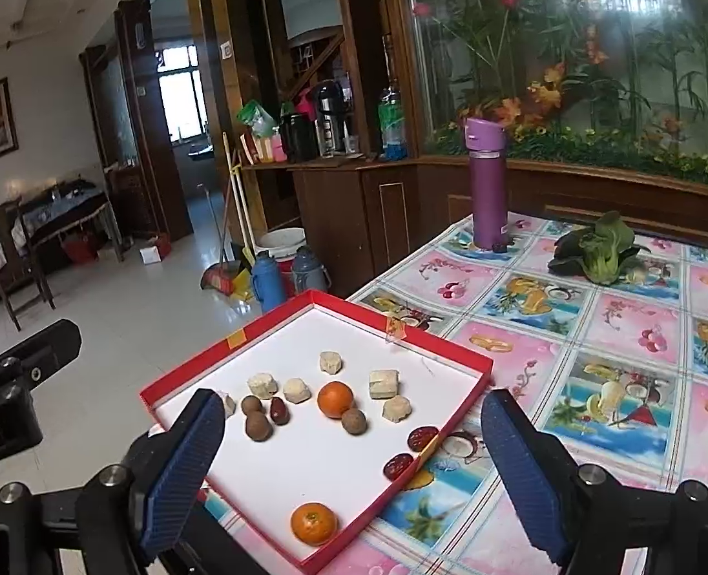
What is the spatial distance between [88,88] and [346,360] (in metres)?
5.085

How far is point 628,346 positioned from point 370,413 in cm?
29.7

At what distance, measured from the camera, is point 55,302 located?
256.5 cm

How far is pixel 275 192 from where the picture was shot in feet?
7.215

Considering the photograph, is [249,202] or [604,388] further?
[249,202]

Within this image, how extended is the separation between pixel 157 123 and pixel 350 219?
2.539 metres

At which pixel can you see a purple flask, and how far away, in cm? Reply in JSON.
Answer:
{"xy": [487, 186], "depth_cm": 59.4}

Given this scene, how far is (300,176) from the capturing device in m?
1.765

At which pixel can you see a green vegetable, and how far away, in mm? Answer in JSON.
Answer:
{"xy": [600, 250], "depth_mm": 462}

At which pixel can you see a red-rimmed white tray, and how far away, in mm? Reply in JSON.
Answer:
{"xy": [203, 360], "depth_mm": 406}

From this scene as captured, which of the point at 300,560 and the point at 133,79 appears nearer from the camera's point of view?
the point at 300,560

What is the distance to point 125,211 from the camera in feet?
12.286

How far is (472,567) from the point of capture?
206 millimetres

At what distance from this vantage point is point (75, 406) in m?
1.444

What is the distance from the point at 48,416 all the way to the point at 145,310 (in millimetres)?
982

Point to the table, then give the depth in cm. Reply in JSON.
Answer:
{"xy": [681, 399], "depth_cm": 27.9}

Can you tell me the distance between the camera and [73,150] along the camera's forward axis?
12.078ft

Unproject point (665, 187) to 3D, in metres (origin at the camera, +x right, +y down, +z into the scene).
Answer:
(0.988, -0.318, 0.949)

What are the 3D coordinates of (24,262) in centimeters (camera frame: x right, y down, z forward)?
(-271.2, -20.3, 244.5)

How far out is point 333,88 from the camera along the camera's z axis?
1.758 meters

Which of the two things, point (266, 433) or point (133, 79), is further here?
point (133, 79)
